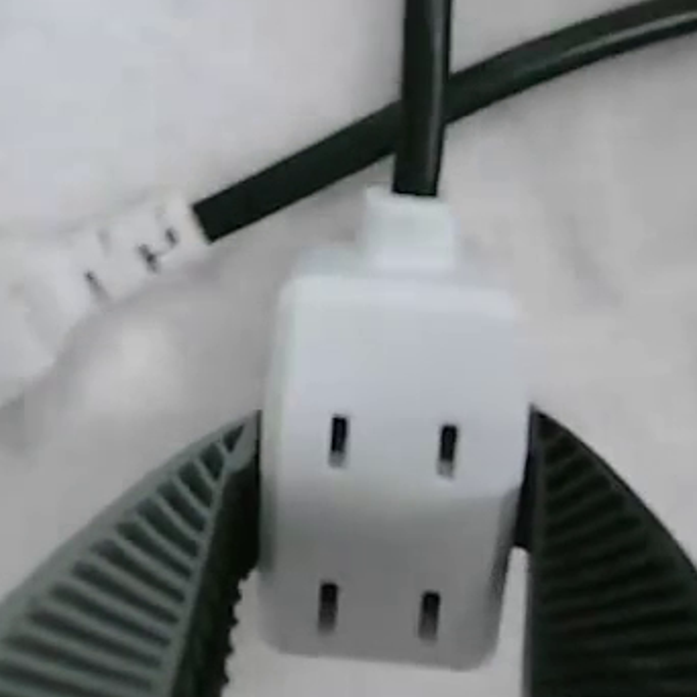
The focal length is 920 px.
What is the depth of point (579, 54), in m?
0.106
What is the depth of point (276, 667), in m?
0.145
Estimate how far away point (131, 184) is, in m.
0.118
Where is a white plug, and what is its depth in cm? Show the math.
Location: (394, 451)
Opposite edges: (373, 657), (417, 199)
Size in the image = √((417 − 373)² + (657 − 199)²) = 460 px
Real size ≈ 5.4 cm
Distance = focal length × real size ÷ size in the image = 920 × 5.4 ÷ 460 = 10.8 cm
